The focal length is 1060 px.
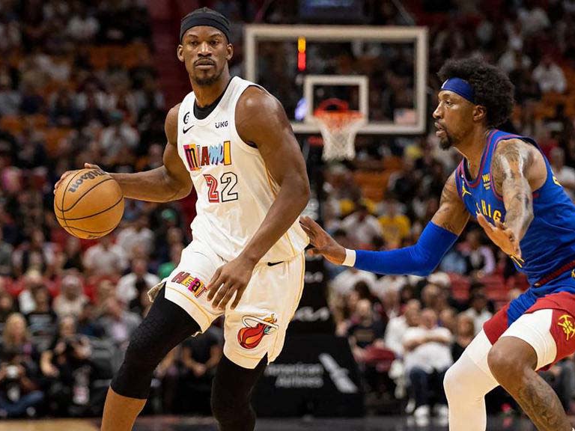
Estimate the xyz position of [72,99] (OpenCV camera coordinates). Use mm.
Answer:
(-3446, -1853, 17014)

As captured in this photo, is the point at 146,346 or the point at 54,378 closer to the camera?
the point at 146,346

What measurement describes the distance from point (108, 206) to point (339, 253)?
124 cm

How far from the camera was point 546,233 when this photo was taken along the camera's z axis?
197 inches

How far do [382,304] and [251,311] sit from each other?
330 inches

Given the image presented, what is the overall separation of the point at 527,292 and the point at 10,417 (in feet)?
25.9

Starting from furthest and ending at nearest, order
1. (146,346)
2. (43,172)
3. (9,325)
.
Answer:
(43,172) > (9,325) > (146,346)

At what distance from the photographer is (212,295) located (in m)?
4.62

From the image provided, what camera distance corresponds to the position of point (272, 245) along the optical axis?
4848mm

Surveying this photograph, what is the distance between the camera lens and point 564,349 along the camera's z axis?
4758 mm

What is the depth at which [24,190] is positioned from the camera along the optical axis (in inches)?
583

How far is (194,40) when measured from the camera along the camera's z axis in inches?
197

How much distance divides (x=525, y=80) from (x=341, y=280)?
6.64 m

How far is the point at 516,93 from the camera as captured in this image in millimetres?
17599

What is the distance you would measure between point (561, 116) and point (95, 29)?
27.5 ft

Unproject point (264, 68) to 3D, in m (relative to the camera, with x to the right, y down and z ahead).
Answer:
(-0.26, -1.65, 11.82)

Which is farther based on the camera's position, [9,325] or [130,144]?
[130,144]

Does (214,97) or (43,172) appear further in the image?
(43,172)

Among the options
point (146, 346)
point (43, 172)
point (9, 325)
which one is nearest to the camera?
point (146, 346)

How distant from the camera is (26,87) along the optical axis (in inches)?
686

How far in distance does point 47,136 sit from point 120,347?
5.72 meters

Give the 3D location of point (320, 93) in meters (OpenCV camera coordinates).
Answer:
(0.36, -1.35, 11.72)

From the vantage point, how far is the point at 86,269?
13.7 metres
